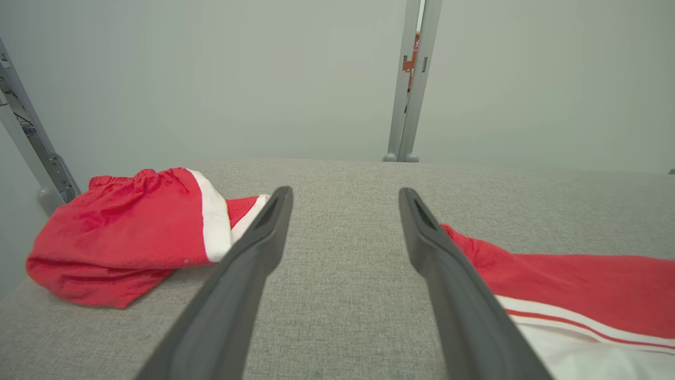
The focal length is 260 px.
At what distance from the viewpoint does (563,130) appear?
0.720 metres

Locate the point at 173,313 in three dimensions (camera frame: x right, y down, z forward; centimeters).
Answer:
(-12.5, 10.1, 19.2)

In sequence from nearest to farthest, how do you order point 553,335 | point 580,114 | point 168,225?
1. point 553,335
2. point 168,225
3. point 580,114

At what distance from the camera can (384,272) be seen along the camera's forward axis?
0.738 ft

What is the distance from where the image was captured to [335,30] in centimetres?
58.6

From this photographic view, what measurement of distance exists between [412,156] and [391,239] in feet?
1.765

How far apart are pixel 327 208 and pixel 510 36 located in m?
0.637

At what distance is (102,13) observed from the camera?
54.2 cm

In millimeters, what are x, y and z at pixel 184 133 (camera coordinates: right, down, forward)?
(-421, -133, 698)

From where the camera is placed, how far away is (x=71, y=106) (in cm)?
64.3

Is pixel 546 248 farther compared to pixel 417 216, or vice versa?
pixel 546 248

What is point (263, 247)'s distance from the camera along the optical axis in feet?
0.253

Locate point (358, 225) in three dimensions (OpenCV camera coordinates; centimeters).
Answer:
(2.2, 4.7, 27.5)

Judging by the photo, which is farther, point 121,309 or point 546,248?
point 546,248

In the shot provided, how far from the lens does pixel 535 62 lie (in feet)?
2.050

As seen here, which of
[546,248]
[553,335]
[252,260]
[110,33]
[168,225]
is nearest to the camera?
[252,260]

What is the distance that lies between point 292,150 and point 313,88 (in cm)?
18.2

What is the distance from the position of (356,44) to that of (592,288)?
59.9 centimetres

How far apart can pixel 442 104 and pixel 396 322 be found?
24.62 inches

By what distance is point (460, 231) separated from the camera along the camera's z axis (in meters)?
0.270

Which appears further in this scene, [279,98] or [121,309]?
[279,98]

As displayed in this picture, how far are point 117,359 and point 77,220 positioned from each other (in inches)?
5.78

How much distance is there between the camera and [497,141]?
735 mm
